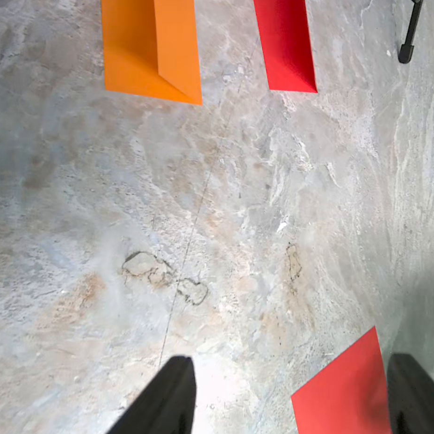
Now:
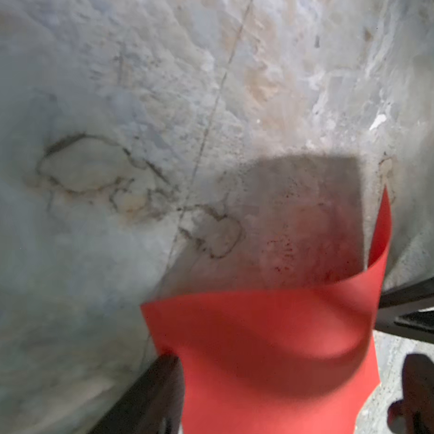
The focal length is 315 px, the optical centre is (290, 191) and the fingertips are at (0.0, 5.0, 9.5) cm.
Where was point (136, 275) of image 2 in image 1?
[158, 313]
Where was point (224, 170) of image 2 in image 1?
[197, 260]
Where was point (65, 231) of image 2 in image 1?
[130, 292]
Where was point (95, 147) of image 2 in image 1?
[143, 256]
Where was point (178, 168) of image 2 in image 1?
[176, 261]
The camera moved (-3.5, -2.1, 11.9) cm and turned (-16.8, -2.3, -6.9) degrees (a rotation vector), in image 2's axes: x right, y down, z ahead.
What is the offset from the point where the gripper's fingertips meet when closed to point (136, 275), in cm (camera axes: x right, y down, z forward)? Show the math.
Same point in image 1: (158, 313)
Lens distortion: small, but non-square pixels can throw off triangulation
Estimated depth ≈ 8.8 cm
Right of the camera ≈ -4.3 cm
Down from the camera ≈ 2.2 cm
From the fingertips = (right, down, depth) − fingertips = (-4.3, 2.2, 8.8) − (0.0, 5.0, 9.5) = (-4.3, -2.8, -0.7) cm
Is that point where the fingertips would close? no
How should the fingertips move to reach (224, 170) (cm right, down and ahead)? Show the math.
Same point in image 1: (197, 260)
Lens distortion: small
Without the rotation = (197, 260) rotated by (16.8, 2.3, 6.9) degrees = (210, 156)
Shift in x = 210 − 224 = -14 px
Pixels from centre = 210 − 290 = -80 px
Depth = (focal length × move right − pixels from centre × move ahead) / shift = (315 × (-3.5) − (-80) × 11.9) / (-14) = (-1102.5 − (-952)) / (-14) = -150.5 / (-14) = 10.8 cm
Right of the camera = (x − centre x) × depth / focal length = (224 − 290) × 10.8 / 315 = -2.3 cm
Down from the camera = (y − centre y) × depth / focal length = (170 − 191) × 10.8 / 315 = -0.7 cm
From the fingertips = (right, down, depth) − fingertips = (-2.3, -0.7, 10.8) − (0.0, 5.0, 9.5) = (-2.3, -5.7, 1.3) cm
Is that point where the fingertips would close? no
